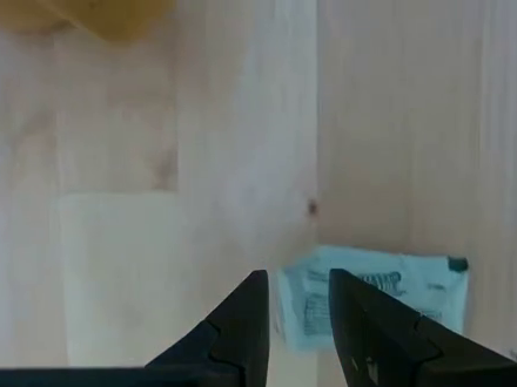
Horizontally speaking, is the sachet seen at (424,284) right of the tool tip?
Yep.

